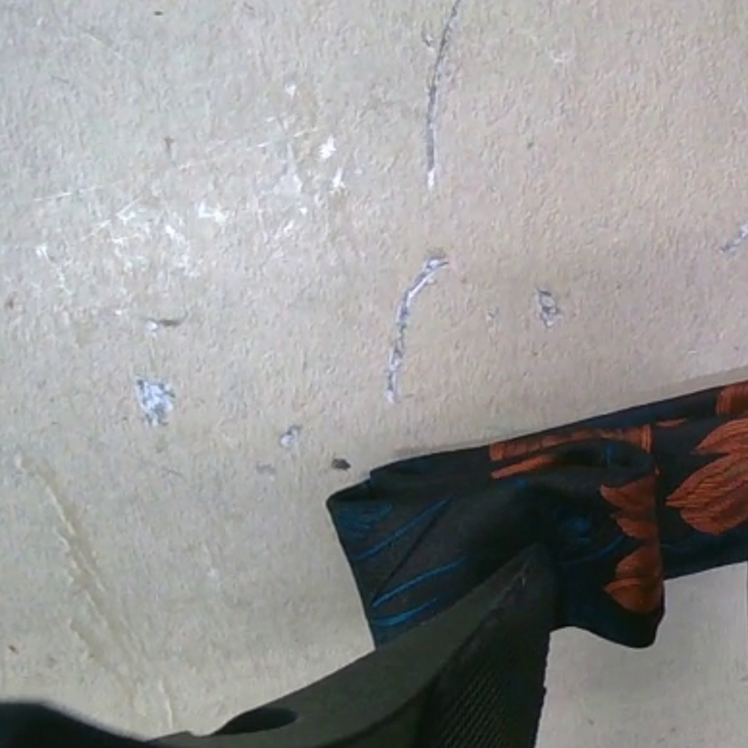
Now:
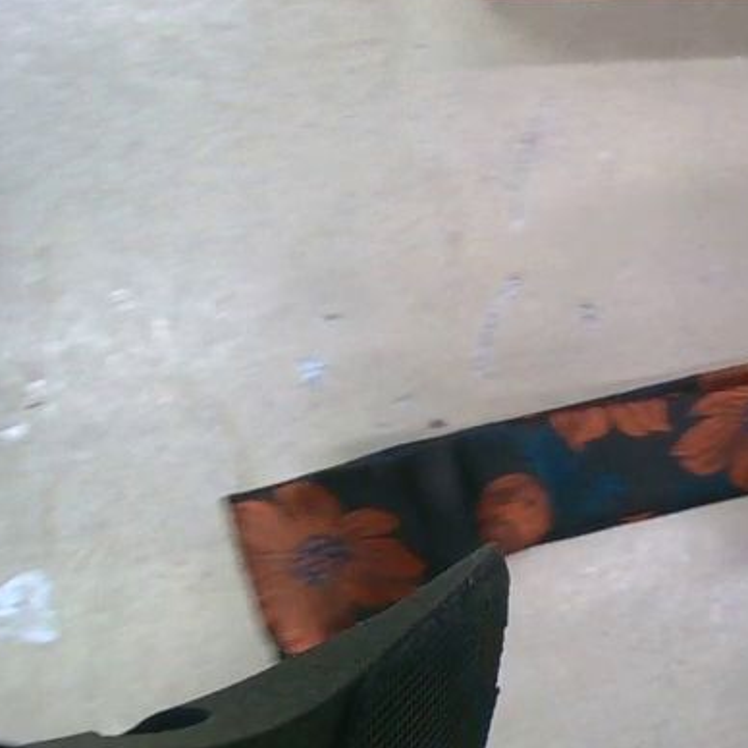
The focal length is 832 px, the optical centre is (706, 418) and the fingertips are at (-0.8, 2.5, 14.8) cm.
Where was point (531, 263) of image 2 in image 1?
[458, 232]
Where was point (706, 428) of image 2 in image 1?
[719, 471]
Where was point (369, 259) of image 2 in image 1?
[216, 235]
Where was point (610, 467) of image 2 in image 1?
[584, 516]
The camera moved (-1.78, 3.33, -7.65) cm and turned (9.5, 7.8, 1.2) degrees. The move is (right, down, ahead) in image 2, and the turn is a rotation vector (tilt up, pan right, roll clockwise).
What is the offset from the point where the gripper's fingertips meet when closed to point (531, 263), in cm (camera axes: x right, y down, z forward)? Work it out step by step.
Same point in image 1: (458, 232)
Lens distortion: small
Corrected for the turn = (458, 232) rotated by (-9.5, -7.8, -1.2) degrees = (333, 374)
Parallax in x = 333 - 531 = -198 px
Pixels from centre = 333 - 706 = -373 px
Depth = (focal length × move right - pixels from centre × move ahead) / parallax = (832 × (-1.78) - (-373) × (-7.65)) / (-198) = (-1480.96 - 2853.45) / (-198) = -4334.41 / (-198) = 21.9 cm
Right of the camera = (x - centre x) × depth / focal length = (531 - 706) × 21.9 / 832 = -4.6 cm
Down from the camera = (y - centre y) × depth / focal length = (263 - 418) × 21.9 / 832 = -4.1 cm
From the fingertips = (right, down, depth) - fingertips = (-4.6, -4.1, 21.9) - (-0.8, 2.5, 14.8) = (-3.8, -6.6, 7.1) cm
Is that point where the fingertips would close? no
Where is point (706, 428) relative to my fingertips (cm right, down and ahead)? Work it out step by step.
Same point in image 1: (719, 471)
Lens distortion: small
Corrected for the turn = (719, 471) rotated by (-9.5, -7.8, -1.2) degrees = (607, 614)
Parallax in y = 614 - 428 = 186 px
Pixels from centre = 614 - 418 = 196 px
Depth = (focal length × move down - pixels from centre × move ahead) / parallax = (832 × 3.33 - 196 × (-7.65)) / 186 = (2770.56 - (-1499.4)) / 186 = 4269.96 / 186 = 23.0 cm
Right of the camera = (x - centre x) × depth / focal length = (706 - 706) × 23.0 / 832 = 0.0 cm
Down from the camera = (y - centre y) × depth / focal length = (428 - 418) × 23.0 / 832 = 0.3 cm
From the fingertips = (right, down, depth) - fingertips = (0.0, 0.3, 23.0) - (-0.8, 2.5, 14.8) = (0.8, -2.2, 8.2) cm
Is that point where the fingertips would close? no
